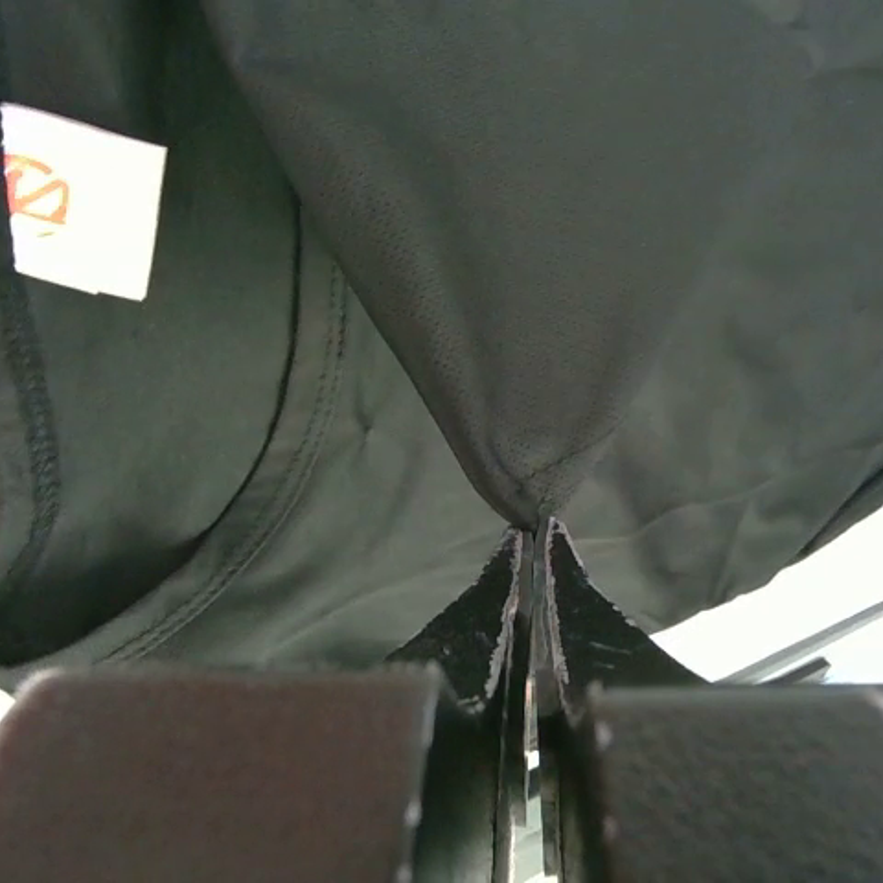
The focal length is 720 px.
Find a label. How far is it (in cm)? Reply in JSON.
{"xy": [81, 183], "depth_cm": 13.5}
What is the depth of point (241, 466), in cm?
19.6
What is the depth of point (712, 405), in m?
0.32
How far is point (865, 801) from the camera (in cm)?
3.0
